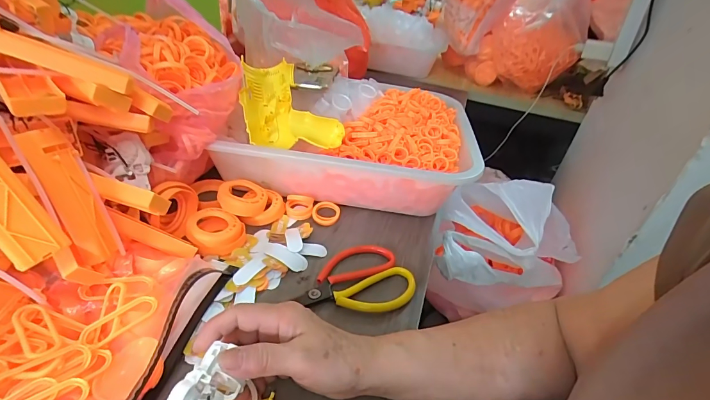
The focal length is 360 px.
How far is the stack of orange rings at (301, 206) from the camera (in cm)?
47.1
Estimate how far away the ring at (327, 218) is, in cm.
47.5
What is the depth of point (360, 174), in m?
0.488
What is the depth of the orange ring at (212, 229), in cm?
40.8
